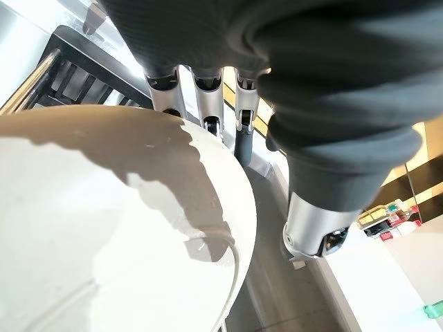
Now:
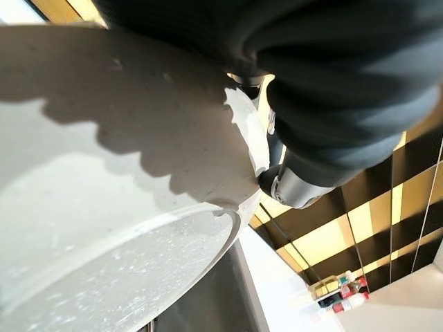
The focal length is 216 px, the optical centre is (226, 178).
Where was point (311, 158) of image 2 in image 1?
on the gripper
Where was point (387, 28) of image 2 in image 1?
on the gripper
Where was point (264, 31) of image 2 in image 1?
on the gripper
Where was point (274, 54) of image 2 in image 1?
on the gripper
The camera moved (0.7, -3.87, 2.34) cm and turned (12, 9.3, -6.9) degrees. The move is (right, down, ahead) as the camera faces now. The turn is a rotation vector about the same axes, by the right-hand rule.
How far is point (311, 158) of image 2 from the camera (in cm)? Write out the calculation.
Match in image 1: it moves with the camera, so can't triangulate
Estimated depth ≈ 7.3 cm
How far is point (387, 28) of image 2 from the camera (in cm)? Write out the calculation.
Match in image 1: it moves with the camera, so can't triangulate
Estimated depth ≈ 4.1 cm
